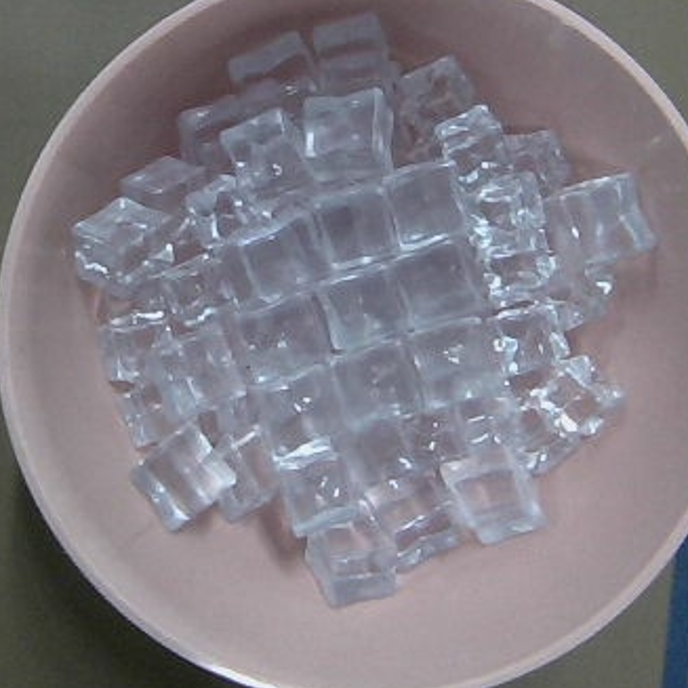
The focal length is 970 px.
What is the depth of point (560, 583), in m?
0.281
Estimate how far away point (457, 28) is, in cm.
29.1
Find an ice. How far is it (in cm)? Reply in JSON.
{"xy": [181, 476], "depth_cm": 31.1}
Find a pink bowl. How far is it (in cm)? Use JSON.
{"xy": [224, 592], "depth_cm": 29.8}
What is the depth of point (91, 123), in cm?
27.2
